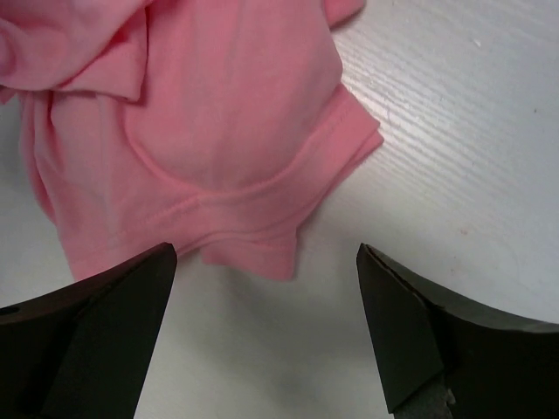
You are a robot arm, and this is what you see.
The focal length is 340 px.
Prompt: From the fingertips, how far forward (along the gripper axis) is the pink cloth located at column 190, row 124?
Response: 4.4 cm

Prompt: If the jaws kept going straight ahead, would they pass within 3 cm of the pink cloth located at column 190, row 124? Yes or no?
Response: no

